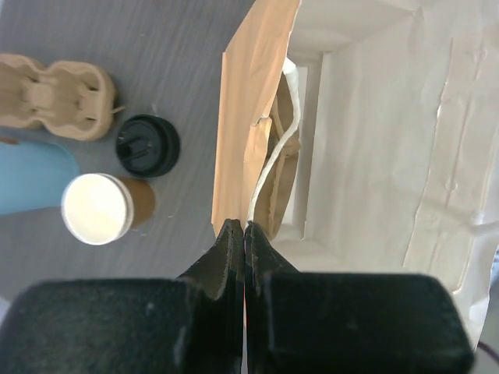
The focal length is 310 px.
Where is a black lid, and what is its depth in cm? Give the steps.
Position in the image: (148, 142)
Opposite edges: (116, 146), (179, 146)
Apparent span = 179 - 116 = 63 px
Physical span: about 8.6 cm
Distance from the camera = focal length * physical span / apparent span = 310 * 8.6 / 63 = 42.3 cm
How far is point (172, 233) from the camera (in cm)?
46.4
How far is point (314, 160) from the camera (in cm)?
34.5
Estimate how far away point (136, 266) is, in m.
0.483
